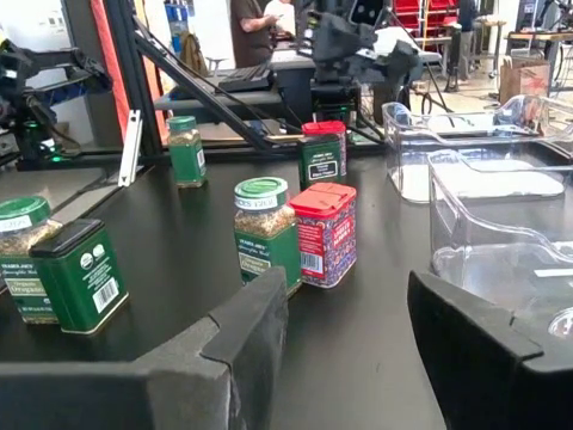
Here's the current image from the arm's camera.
Which is positioned farther from the gripper's fingertips, the red-topped container at <322, 204> or the green lid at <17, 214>?
the green lid
in the image, relative to the green-lidded jar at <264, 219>, is the green lid left or right?
left
Along the gripper's pointing axis, does a displacement of 4 inches leave the fingertips short of the plane level with the green-lidded jar?
yep
